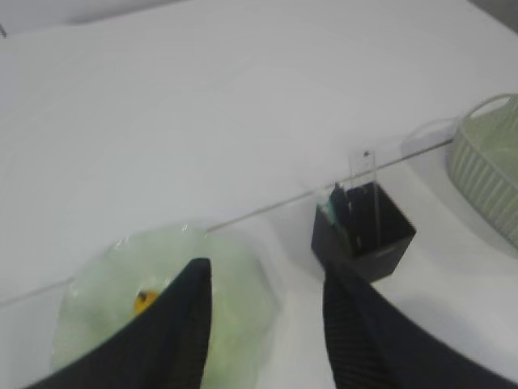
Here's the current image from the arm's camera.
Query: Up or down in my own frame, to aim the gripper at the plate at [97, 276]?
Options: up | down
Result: down
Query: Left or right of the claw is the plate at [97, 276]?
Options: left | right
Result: left
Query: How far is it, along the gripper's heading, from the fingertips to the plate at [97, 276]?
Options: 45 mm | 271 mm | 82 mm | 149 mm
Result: 271 mm
